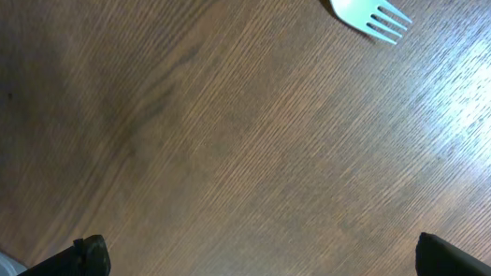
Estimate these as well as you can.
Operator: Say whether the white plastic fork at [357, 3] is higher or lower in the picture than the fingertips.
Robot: Higher.
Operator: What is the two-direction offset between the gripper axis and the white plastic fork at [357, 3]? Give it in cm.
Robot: Right by 6.9 cm, up by 7.1 cm.
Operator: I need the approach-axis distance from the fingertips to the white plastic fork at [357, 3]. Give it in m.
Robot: Approximately 0.154 m.
